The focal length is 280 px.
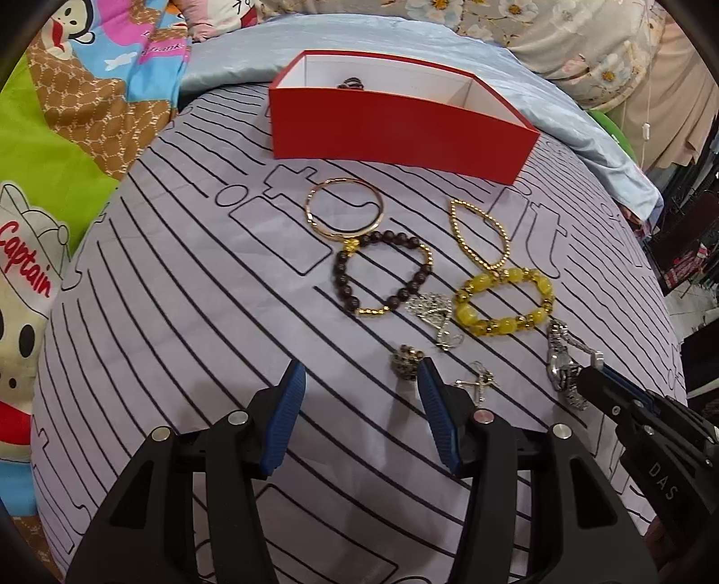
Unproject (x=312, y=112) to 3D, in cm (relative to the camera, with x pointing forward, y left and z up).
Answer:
(17.2, 3.5, 13.3)

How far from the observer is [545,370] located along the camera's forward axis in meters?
0.143

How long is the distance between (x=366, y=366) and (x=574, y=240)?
0.771ft

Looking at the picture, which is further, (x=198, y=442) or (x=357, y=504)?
(x=357, y=504)

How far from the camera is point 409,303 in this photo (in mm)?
156

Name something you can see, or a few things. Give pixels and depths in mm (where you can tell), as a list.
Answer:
- gold bead chain (479, 234)
- dark bead bracelet (382, 279)
- gold bangle (345, 214)
- yellow bead bracelet (503, 301)
- small round earring (407, 356): 132 mm
- cartoon monkey blanket (68, 157)

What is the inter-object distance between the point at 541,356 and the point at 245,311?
0.599 ft

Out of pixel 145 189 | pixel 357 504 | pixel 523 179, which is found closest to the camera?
pixel 357 504

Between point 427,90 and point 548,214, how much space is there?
0.229 m

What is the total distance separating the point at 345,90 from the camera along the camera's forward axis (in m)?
0.157

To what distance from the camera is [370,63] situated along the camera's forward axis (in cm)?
26.1

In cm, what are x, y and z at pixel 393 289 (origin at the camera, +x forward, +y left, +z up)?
(15.8, -2.0, 0.1)

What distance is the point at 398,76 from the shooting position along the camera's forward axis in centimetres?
27.6

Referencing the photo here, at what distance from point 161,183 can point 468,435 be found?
0.272 meters

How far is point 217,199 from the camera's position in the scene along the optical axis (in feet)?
0.584

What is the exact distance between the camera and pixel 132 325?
12.5 cm

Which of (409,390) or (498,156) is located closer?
(409,390)

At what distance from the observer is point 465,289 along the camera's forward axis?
0.158m
